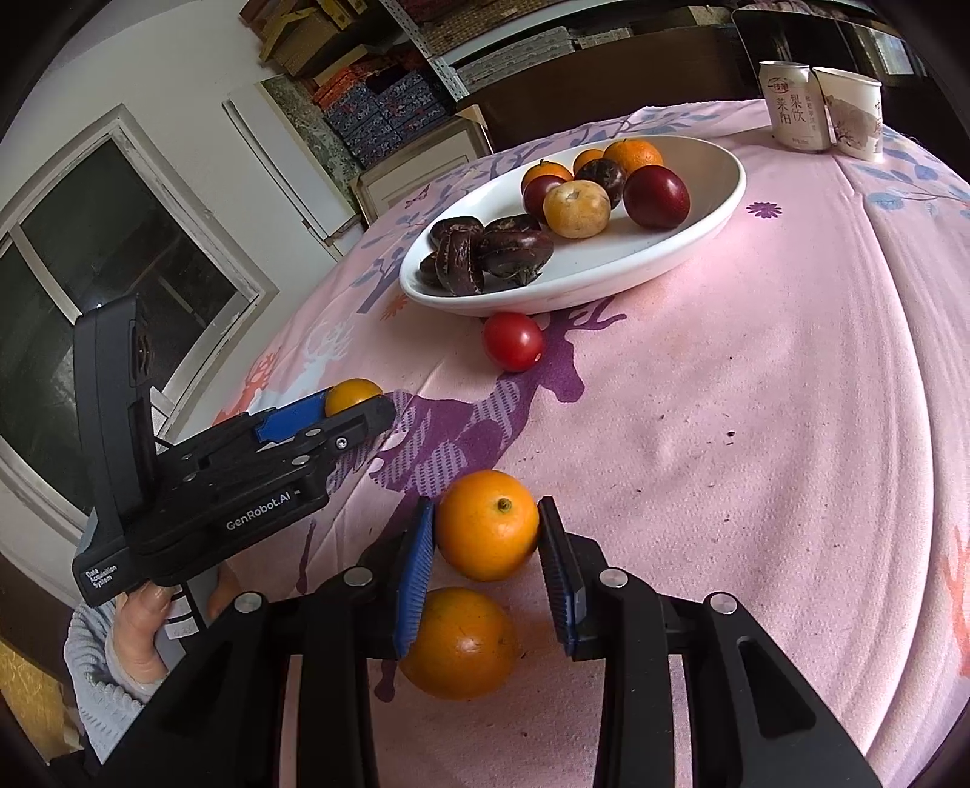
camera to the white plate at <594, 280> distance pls 145 mm
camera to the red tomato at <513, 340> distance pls 172 mm
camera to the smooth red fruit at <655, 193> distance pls 168 mm
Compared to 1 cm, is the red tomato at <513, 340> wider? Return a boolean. True
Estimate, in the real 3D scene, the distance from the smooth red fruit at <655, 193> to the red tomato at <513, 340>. 122 mm
